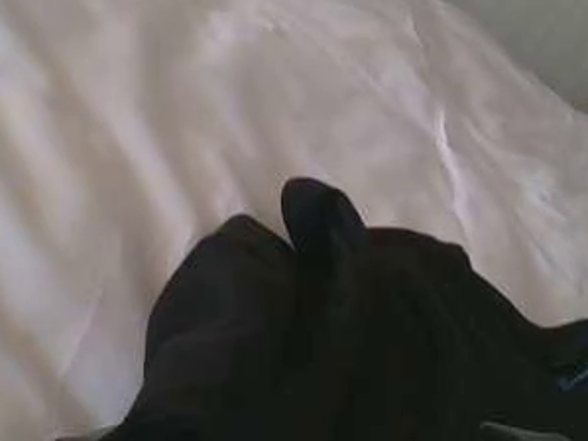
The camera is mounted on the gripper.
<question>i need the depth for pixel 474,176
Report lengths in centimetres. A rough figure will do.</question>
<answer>Approximately 64 cm</answer>
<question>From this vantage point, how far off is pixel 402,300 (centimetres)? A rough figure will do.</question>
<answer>Approximately 37 cm</answer>
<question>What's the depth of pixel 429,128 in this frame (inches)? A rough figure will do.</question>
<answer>Approximately 27 in</answer>
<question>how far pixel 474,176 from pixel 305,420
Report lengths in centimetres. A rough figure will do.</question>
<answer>Approximately 43 cm</answer>
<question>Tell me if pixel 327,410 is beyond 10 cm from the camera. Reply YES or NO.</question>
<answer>YES</answer>
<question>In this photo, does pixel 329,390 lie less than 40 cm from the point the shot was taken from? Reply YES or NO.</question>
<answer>YES</answer>
